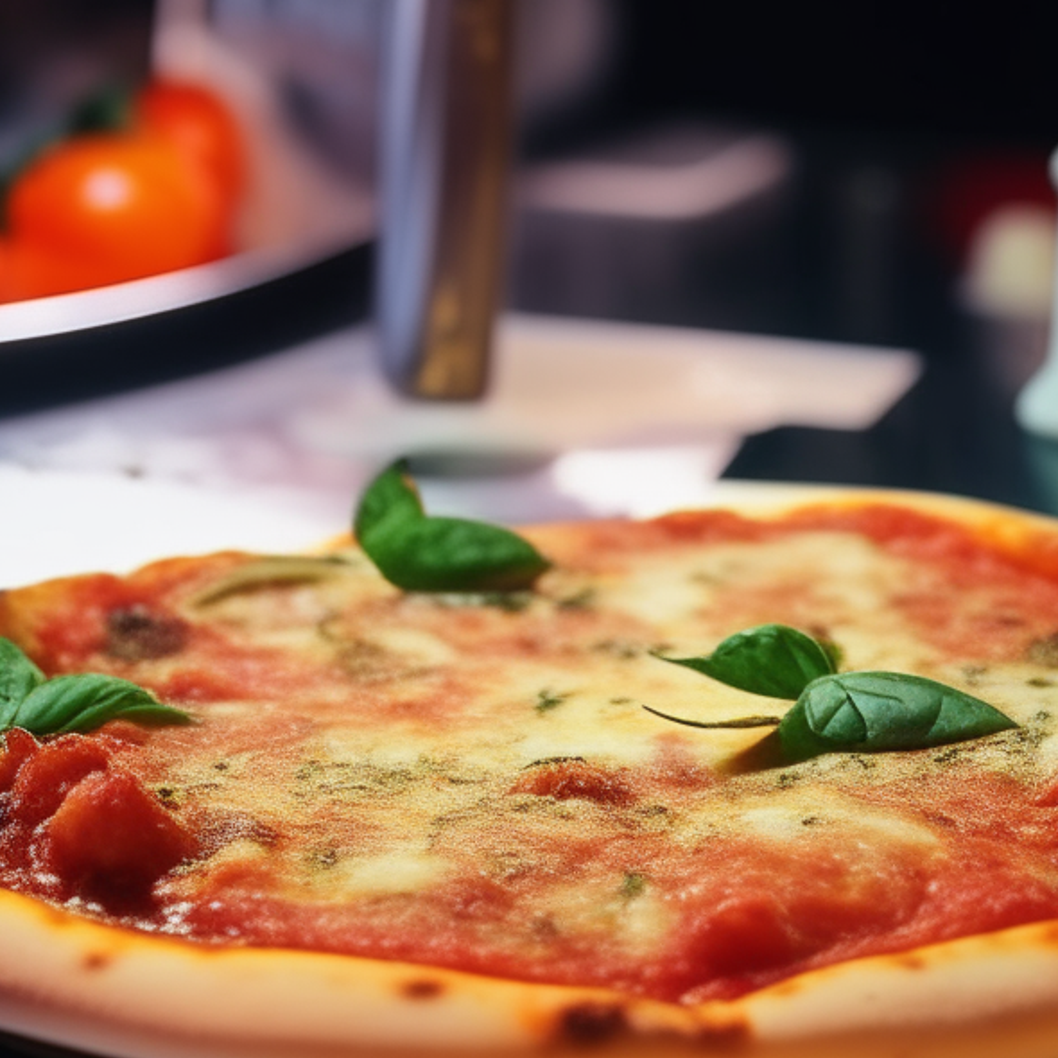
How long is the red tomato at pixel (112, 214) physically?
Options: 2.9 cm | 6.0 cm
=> 6.0 cm
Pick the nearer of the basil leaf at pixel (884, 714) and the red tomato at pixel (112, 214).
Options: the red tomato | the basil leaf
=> the basil leaf
